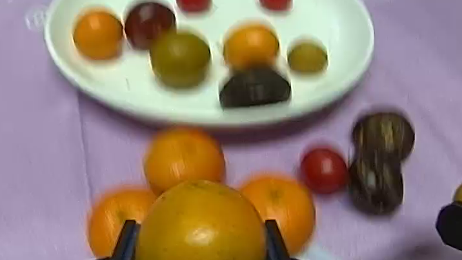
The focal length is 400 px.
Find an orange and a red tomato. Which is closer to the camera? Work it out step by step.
Orange: pixel (199, 253), depth ≈ 9.2 cm
Red tomato: pixel (325, 171), depth ≈ 20.9 cm
Compare the depths: 9.2 < 20.9
Closer: orange
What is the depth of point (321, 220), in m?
0.211
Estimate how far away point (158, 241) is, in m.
0.096
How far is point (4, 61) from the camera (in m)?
0.295
